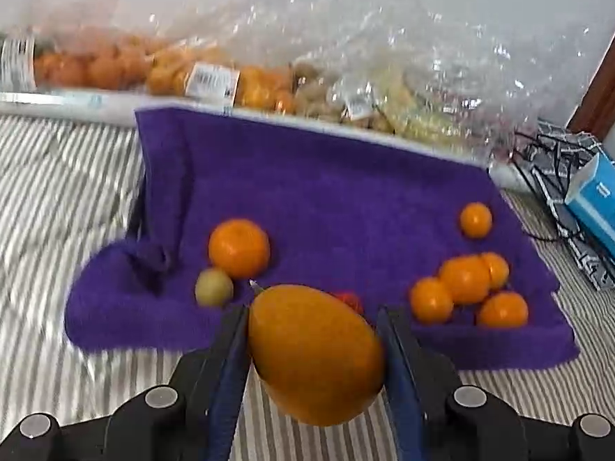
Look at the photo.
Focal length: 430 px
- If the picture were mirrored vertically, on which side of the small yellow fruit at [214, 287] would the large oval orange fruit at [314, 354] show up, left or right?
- Right
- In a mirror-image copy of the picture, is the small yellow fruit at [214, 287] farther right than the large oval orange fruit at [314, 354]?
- Yes
